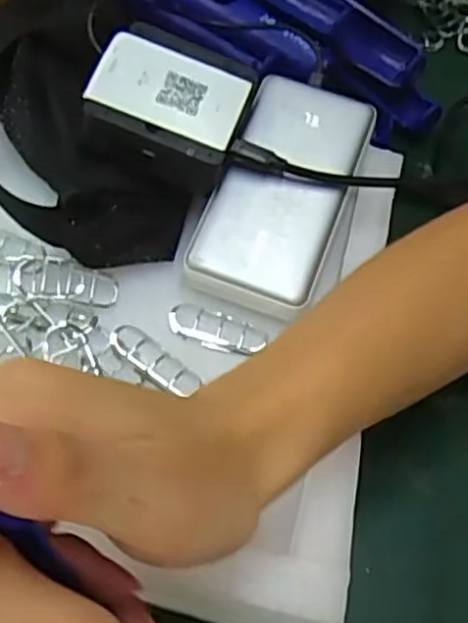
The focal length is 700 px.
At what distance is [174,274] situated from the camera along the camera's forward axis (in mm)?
389

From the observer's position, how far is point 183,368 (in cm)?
35.0

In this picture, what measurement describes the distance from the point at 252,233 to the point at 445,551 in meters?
0.187

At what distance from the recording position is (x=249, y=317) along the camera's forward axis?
14.82 inches

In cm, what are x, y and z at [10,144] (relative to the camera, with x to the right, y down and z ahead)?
(-13.4, -10.0, 41.6)

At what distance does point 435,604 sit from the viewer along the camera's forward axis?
324 mm

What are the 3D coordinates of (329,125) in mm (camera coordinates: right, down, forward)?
(55, -108, 408)

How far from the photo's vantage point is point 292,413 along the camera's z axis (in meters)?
0.252

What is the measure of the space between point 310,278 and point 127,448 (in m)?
0.208

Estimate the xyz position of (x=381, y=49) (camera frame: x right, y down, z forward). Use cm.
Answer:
(10.6, -18.9, 51.1)

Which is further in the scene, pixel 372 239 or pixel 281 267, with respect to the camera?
pixel 372 239

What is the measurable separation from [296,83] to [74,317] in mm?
193

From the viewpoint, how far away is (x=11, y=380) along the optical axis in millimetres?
196

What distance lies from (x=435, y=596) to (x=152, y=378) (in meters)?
0.167

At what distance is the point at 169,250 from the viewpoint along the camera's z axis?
1.276ft

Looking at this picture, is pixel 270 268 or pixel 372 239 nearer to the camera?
pixel 270 268

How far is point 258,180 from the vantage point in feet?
1.278

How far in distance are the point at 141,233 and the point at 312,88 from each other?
138 mm

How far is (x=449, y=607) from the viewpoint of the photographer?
32.3cm

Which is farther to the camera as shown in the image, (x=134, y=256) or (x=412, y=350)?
(x=134, y=256)

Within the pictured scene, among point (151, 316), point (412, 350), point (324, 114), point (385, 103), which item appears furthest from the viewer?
point (385, 103)

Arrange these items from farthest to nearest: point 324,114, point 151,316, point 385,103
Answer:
point 385,103 → point 324,114 → point 151,316

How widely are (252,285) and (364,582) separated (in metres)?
0.155
